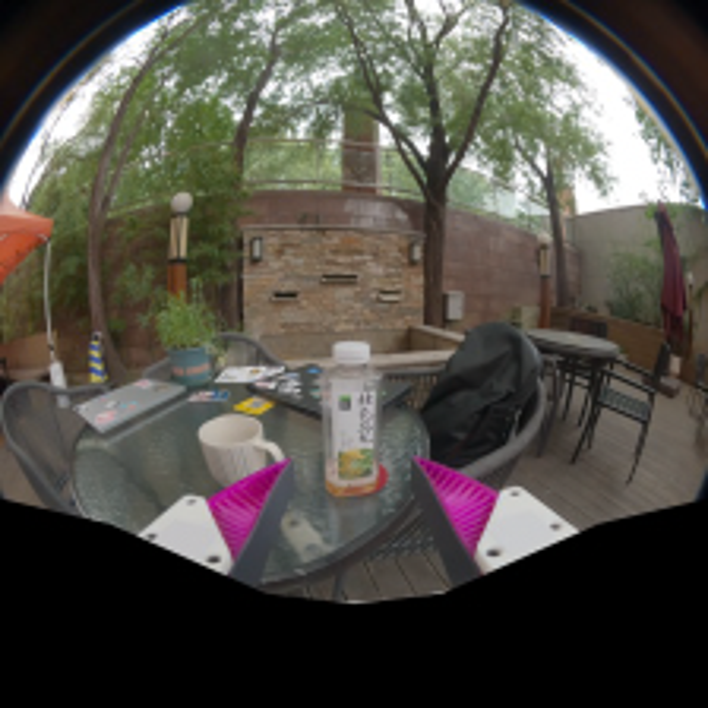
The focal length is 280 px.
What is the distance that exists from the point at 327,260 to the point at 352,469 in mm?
3743

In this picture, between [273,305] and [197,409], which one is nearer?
[197,409]

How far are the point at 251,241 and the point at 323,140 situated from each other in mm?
1851

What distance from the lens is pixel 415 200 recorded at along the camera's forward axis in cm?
385.3

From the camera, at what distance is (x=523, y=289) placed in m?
4.950

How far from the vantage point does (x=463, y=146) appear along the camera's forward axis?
10.197 ft

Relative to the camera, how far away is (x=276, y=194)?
3.199 m

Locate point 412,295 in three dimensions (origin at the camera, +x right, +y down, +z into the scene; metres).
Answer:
(0.901, -0.905, 4.270)

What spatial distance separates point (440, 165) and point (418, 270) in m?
1.802

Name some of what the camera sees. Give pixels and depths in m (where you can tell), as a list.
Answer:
- black backpack (485, 393)
- brick wall (333, 270): 3.774 m
- round glass worktop (128, 469)

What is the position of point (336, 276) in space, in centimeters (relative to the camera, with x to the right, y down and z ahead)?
(-27.1, -107.5, 381.0)

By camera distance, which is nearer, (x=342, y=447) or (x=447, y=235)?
(x=342, y=447)

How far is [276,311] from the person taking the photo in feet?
12.010

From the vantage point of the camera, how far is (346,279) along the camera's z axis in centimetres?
386.7

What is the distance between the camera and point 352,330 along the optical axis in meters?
4.083

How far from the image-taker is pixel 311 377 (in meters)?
0.699

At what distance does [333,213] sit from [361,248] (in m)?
0.662

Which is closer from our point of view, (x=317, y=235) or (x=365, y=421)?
(x=365, y=421)
